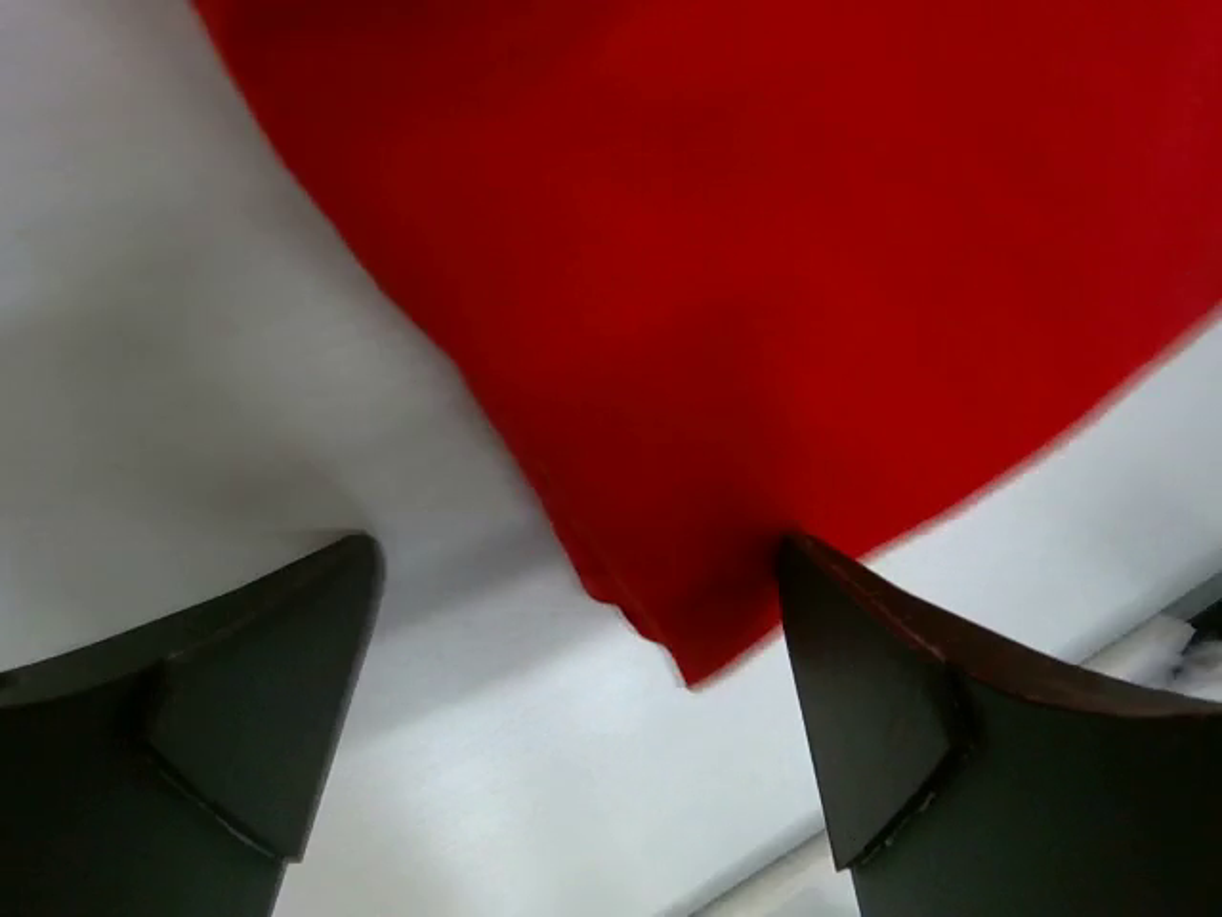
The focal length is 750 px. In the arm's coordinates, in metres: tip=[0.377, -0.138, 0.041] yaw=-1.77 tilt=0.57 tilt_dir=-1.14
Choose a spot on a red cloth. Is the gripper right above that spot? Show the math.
Red cloth: pixel (760, 266)
Where the gripper would land: (542, 513)
Error right in the image ≈ 0.045 m
Error up in the image ≈ 0.049 m
Image right, in the arm's axes = (cos(yaw), sin(yaw)) = (cos(-1.77), sin(-1.77)) = (-0.198, -0.980)
Image up, in the arm's axes = (-sin(yaw), cos(yaw)) = (0.980, -0.198)
Move = error right × image right + error up × image up = 0.045 × (-0.198, -0.980) + 0.049 × (0.980, -0.198) = (0.039, -0.054) m
New position = tip + move = (0.377, -0.138) + (0.039, -0.054) = (0.416, -0.192) m
Distance to move = √(0.039² + (-0.054)²) = 0.067 m
Lined up (within 0.02 m)? 0.067 ≥ 0.02, so no
